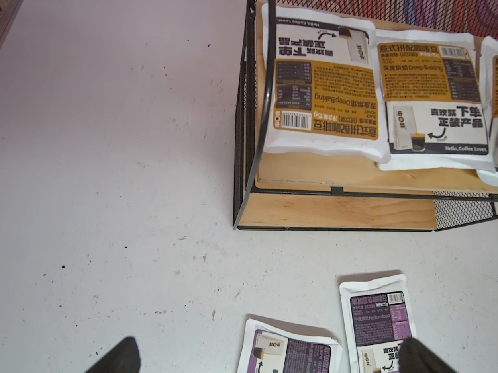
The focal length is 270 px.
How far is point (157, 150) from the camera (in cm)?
35.0
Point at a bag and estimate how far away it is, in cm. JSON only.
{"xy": [325, 117], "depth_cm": 19.3}
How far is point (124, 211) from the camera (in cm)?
32.6
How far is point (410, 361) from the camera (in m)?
0.089
